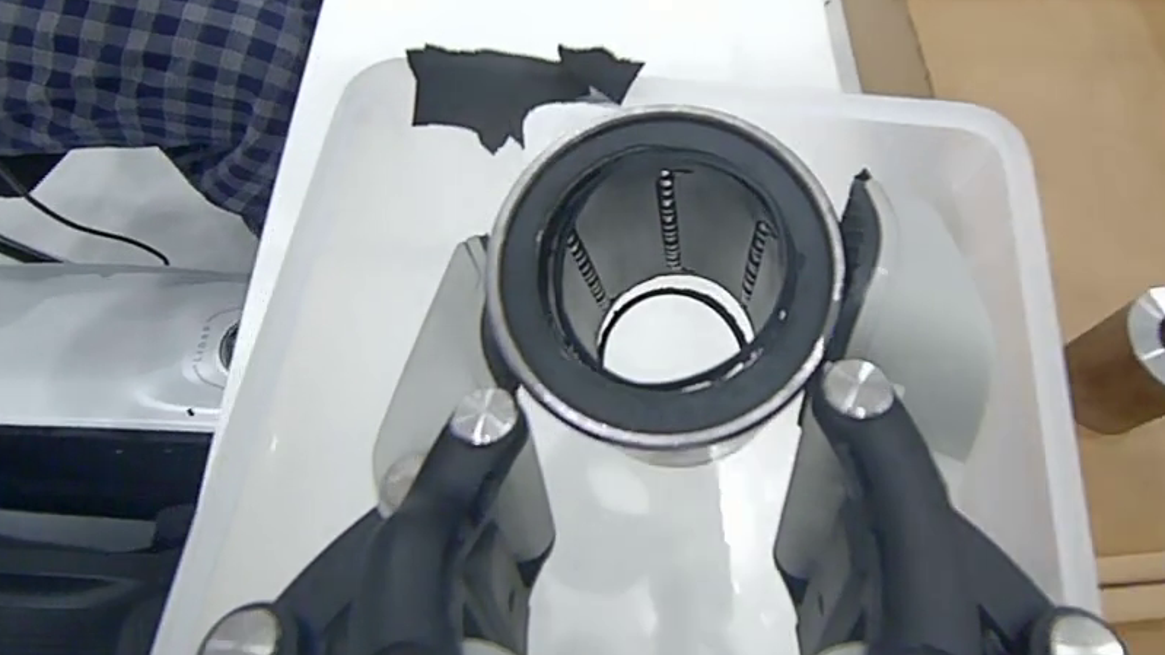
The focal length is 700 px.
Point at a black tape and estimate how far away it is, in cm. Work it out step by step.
Position in the image: (515, 88)
Edge pixels: (414, 99), (623, 99)
Span in the image = 623 - 414 = 209 px
Real span ~ 6.4 cm
Distance from the camera = focal length * real span / span in the image = 700 * 6.4 / 209 = 21.4 cm
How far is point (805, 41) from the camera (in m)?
0.343
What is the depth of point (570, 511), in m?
0.240
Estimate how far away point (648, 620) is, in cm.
22.5
